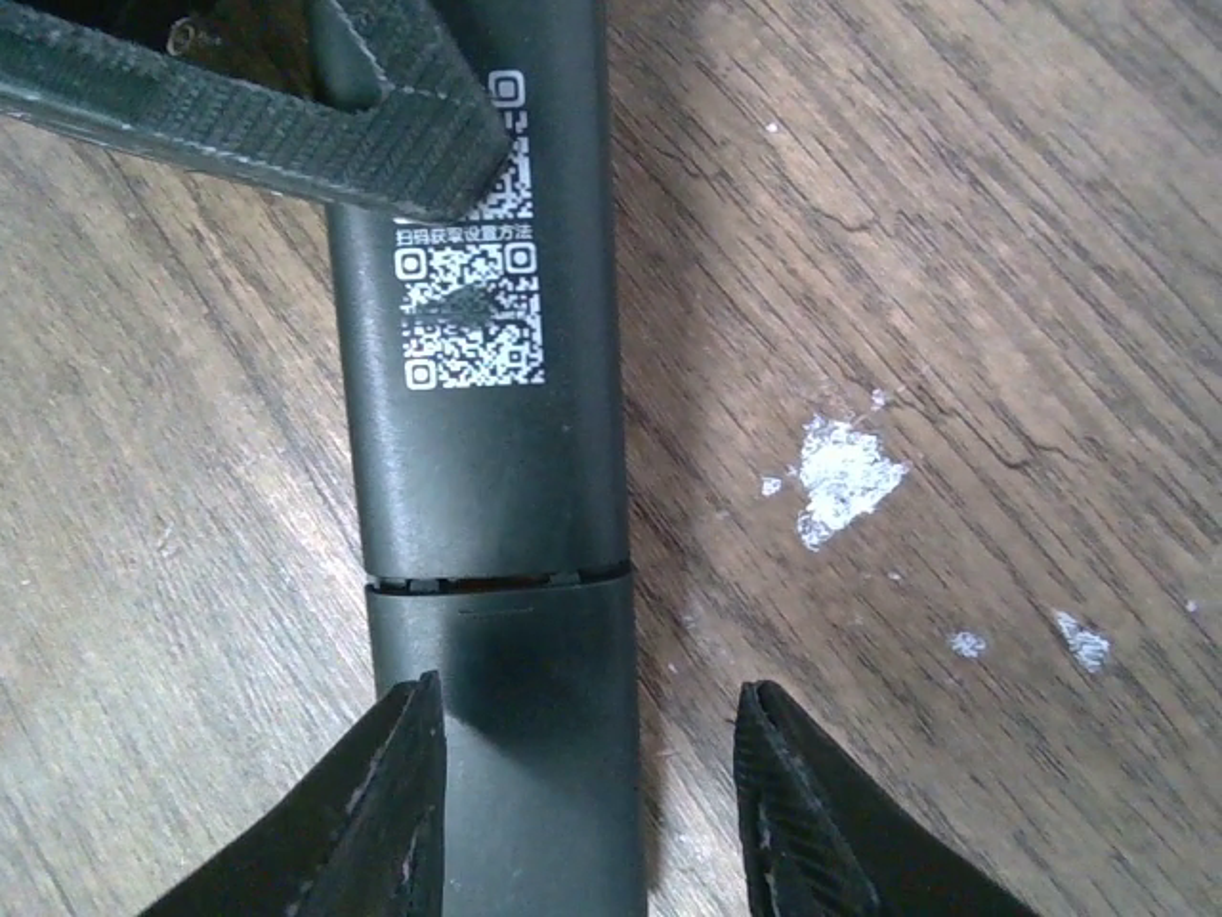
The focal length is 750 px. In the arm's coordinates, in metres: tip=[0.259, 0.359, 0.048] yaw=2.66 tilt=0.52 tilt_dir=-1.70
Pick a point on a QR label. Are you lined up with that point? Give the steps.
QR label: pixel (468, 276)
Spot straight below the gripper: (631, 708)
Gap right in the image ≈ -0.019 m
Gap up in the image ≈ 0.058 m
Image right, in the arm's axes = (cos(yaw), sin(yaw)) = (cos(2.66), sin(2.66)) = (-0.886, 0.463)
Image up, in the arm's axes = (-sin(yaw), cos(yaw)) = (-0.463, -0.886)
Move = gap right · image right + gap up · image up = -0.019 · (-0.886, 0.463) + 0.058 · (-0.463, -0.886) = (-0.010, -0.060) m
New position = tip + move = (0.259, 0.359) + (-0.010, -0.060) = (0.249, 0.299) m
Length of the move = √((-0.010)² + (-0.060)²) = 0.061 m
Lined up (within 0.02 m)? 0.061 ≥ 0.02, so no
